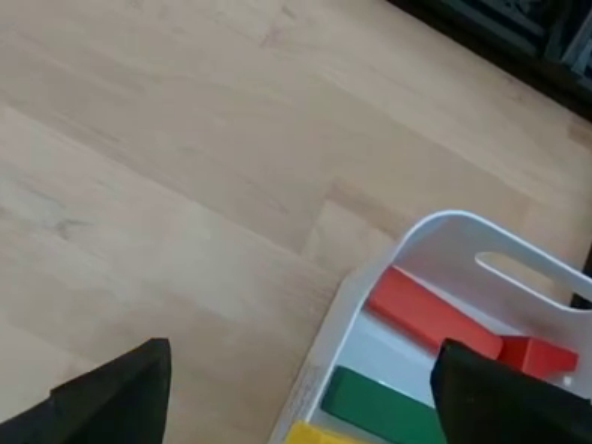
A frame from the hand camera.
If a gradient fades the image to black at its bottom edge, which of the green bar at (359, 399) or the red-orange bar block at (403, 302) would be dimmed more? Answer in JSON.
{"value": "the green bar"}
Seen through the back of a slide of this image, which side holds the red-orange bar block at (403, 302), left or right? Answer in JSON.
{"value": "left"}
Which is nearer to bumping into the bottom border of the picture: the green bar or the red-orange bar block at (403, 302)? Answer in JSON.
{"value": "the green bar"}
